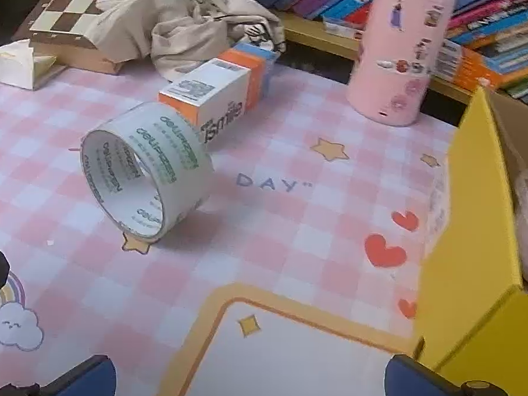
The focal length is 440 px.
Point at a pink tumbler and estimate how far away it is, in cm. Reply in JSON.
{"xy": [412, 9], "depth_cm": 35.0}
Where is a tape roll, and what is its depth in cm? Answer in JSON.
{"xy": [144, 153], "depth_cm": 23.8}
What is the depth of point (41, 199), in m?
0.31
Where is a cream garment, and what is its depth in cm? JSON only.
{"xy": [173, 3], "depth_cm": 41.3}
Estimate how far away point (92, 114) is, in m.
0.40
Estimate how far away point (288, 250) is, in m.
0.31
